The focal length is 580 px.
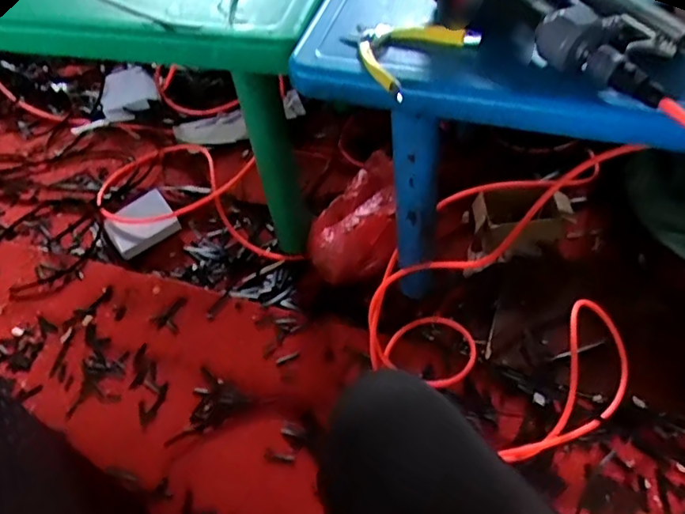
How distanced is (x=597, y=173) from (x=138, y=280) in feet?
2.665

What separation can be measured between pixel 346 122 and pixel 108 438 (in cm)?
70.6

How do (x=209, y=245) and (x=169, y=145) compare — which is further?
(x=169, y=145)

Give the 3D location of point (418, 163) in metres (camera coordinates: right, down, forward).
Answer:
(0.097, -0.120, 0.742)

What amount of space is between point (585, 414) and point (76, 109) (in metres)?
1.279

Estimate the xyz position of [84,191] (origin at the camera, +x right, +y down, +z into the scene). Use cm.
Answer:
(-54.2, -13.7, 121.6)

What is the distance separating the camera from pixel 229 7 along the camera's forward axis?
27.34 inches

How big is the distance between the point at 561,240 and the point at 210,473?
2.242ft

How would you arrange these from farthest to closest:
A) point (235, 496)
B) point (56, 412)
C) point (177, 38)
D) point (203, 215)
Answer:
point (203, 215)
point (56, 412)
point (235, 496)
point (177, 38)

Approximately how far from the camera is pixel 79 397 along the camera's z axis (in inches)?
36.67

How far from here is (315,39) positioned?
634 mm

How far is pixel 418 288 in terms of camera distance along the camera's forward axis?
3.127 ft

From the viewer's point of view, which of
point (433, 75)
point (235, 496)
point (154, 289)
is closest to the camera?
point (433, 75)

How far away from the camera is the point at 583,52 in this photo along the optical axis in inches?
21.08

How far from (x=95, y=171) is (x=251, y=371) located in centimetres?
63.0

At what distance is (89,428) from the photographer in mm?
898

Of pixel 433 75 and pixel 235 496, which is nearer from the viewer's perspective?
pixel 433 75

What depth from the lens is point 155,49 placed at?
0.691 meters

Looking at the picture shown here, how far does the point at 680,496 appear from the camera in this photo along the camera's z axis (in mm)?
791

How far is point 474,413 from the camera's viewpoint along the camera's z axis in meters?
0.859

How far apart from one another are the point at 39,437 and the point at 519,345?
687 mm

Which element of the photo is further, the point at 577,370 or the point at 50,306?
the point at 50,306

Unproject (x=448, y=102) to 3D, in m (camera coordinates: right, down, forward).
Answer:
(0.100, -0.145, 0.544)
